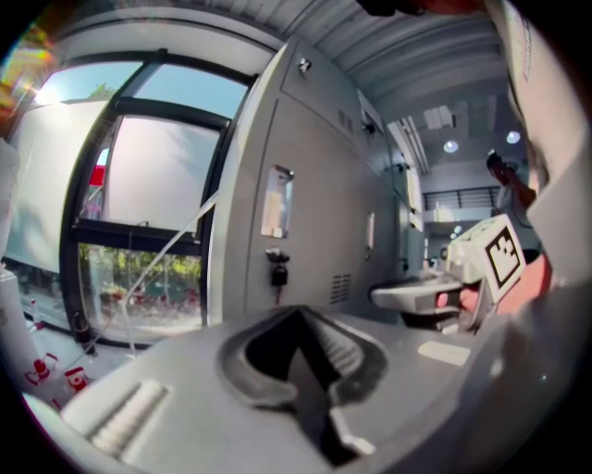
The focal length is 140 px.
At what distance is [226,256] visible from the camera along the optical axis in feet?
0.514

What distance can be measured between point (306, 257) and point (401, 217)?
2.085 feet

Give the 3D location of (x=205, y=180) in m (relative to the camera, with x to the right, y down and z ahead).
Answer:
(-0.556, -0.344, 0.720)

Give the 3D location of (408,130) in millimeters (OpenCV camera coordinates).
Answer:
(3599, -3448, 3150)

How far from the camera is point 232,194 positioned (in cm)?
16.2

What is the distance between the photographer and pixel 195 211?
2.289 ft

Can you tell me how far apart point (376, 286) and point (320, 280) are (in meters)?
0.112

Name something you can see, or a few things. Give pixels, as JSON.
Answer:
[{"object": "large window", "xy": [153, 180]}]

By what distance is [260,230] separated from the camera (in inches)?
7.21

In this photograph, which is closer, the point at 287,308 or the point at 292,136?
the point at 287,308

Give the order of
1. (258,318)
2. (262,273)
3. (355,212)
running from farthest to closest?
(355,212) → (262,273) → (258,318)

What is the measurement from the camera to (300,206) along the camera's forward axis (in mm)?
224

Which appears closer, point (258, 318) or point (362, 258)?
point (258, 318)

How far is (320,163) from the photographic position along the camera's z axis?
253 mm

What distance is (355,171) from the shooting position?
33.3 centimetres

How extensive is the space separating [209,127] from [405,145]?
5.690 metres

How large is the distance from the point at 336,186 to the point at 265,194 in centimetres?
16.4

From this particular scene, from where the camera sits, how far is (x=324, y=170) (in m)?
0.259
